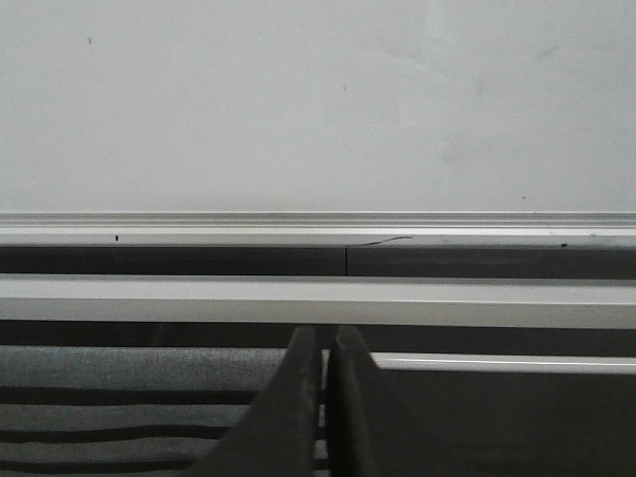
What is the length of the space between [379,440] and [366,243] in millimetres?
178

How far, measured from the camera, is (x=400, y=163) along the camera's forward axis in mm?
232

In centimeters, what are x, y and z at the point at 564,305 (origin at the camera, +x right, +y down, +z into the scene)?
(12.5, 3.4, 26.5)

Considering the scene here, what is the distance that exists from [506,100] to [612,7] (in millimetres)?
48

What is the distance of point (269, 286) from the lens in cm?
27.8

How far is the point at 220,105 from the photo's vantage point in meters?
0.22

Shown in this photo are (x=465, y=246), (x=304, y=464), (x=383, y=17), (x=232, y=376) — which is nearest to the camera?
(x=304, y=464)

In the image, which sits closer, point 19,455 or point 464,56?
point 464,56

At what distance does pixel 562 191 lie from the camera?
234mm

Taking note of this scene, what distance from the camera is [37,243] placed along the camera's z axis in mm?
263

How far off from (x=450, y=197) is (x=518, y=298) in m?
0.07

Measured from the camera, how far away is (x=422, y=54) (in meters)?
0.20

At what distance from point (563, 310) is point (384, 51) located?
161 millimetres

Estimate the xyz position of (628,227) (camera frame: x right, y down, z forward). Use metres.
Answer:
(0.139, -0.005, 0.233)

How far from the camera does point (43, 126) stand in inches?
9.38

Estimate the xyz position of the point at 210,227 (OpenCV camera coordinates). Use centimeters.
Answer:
(-5.1, -0.5, 24.8)

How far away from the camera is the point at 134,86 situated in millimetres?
225

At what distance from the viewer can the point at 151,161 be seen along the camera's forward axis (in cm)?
24.3

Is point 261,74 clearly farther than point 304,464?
Yes

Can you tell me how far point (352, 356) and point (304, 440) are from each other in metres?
0.03

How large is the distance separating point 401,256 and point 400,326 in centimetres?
4.6

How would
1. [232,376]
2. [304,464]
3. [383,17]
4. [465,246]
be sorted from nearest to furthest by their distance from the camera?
[304,464] → [383,17] → [465,246] → [232,376]

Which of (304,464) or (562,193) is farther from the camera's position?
(562,193)
